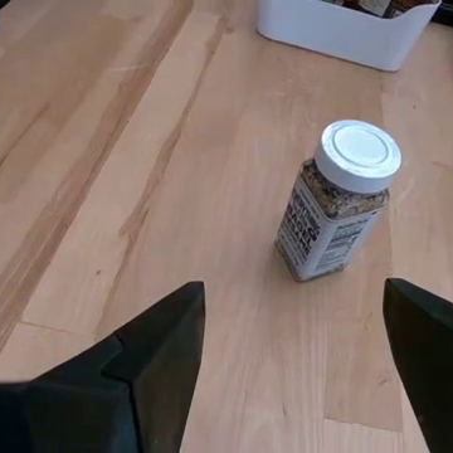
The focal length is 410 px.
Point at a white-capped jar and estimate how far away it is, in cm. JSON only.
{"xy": [340, 195], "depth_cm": 22.0}
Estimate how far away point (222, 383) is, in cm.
23.6
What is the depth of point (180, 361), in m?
0.083
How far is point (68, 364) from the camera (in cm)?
6.4
